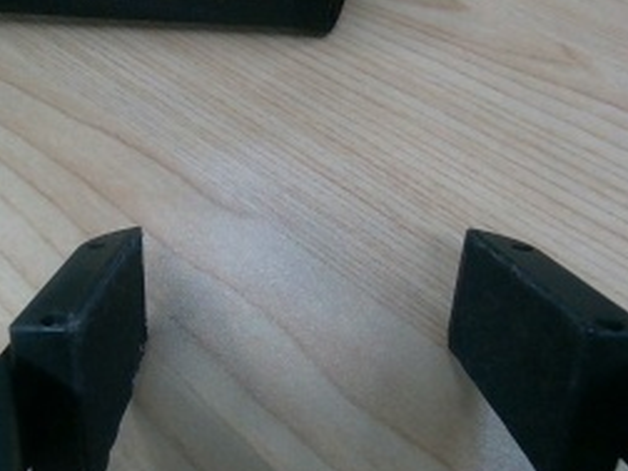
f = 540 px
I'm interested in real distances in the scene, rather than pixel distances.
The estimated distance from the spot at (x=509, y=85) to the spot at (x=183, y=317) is 10.3 cm.
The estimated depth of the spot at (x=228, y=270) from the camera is 11.2 cm.
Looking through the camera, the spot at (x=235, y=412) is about 9.8 cm away.
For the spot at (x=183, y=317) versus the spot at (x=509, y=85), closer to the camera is the spot at (x=183, y=317).
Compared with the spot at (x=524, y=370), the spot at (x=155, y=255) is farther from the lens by 3.6 cm.
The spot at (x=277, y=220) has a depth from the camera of 12.0 cm.
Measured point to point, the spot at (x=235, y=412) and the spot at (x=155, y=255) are 3.7 cm apart.
